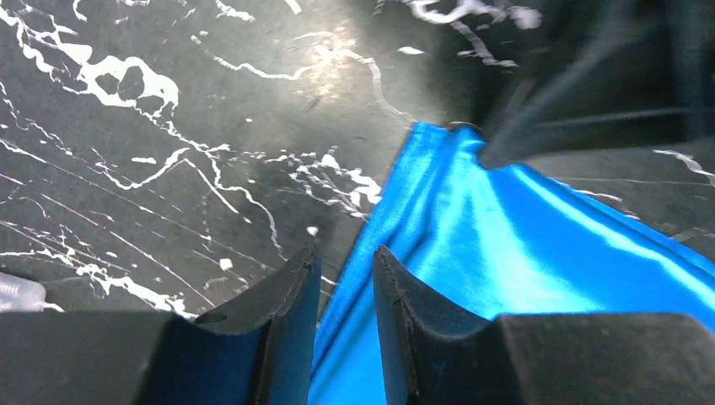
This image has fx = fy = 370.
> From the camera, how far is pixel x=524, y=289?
Approx. 20 cm.
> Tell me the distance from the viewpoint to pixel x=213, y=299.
Approx. 19 cm.
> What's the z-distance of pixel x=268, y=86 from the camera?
Approx. 17 cm.
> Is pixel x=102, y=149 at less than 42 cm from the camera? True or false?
True.
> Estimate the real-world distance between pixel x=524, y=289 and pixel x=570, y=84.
Approx. 12 cm.
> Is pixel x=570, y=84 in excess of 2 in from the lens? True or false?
True.
